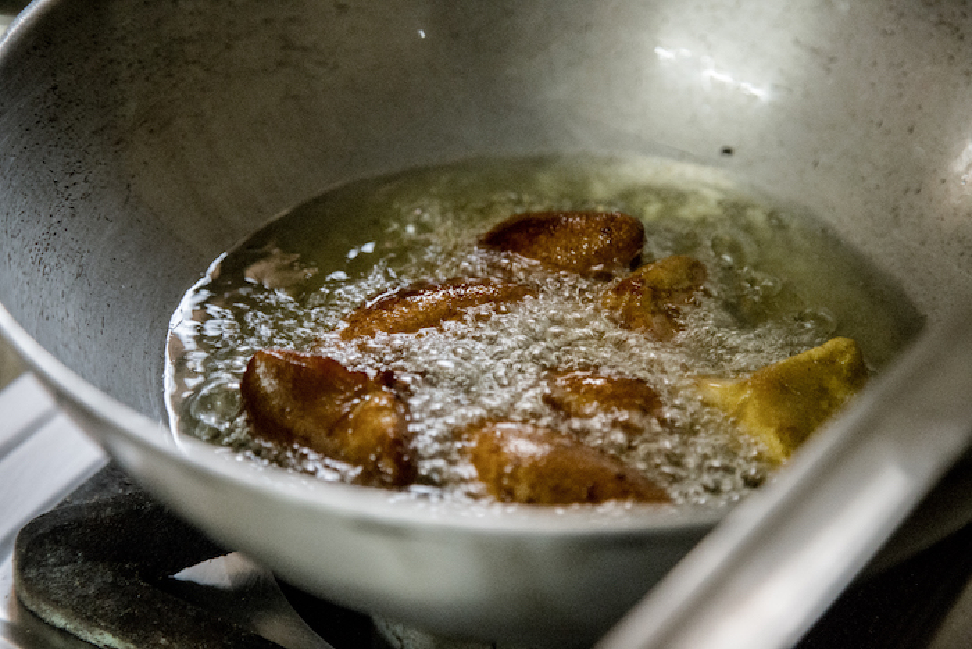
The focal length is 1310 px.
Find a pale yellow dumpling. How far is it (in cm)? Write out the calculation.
Location: (790, 395)
Edges: (732, 419), (865, 366)
Apparent size = √((865 - 732)² + (419 - 366)²) = 143 px
True size ≈ 5.2 cm
Depth = focal length × true size / apparent size = 1310 × 5.2 / 143 = 47.6 cm
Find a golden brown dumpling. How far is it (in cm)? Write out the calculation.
Location: (551, 469)
Edges: (467, 449), (667, 495)
Apparent size = √((667 - 467)² + (495 - 449)²) = 205 px
True size ≈ 6.7 cm
Depth = focal length × true size / apparent size = 1310 × 6.7 / 205 = 42.8 cm
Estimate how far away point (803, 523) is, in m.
0.319
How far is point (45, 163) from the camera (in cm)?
53.0
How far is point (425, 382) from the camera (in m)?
0.501
